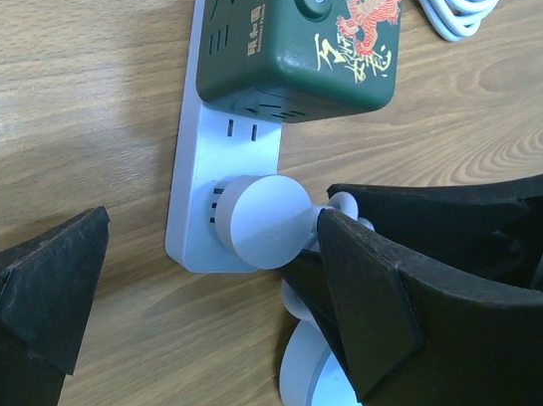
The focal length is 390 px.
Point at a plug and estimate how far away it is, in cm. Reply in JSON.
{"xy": [301, 26], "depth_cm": 11.8}
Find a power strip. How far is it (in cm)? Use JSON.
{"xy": [221, 147], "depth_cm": 17.4}
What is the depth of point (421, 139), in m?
0.285
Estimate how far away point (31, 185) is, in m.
0.159
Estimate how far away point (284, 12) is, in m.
0.116
